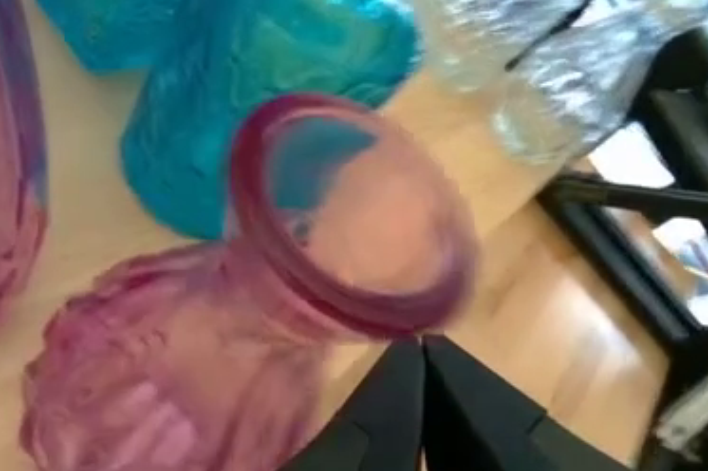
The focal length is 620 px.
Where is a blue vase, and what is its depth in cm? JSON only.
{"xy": [297, 25], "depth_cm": 14.4}
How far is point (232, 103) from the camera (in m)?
0.15
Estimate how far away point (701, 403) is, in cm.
54.5
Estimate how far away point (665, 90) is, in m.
0.85
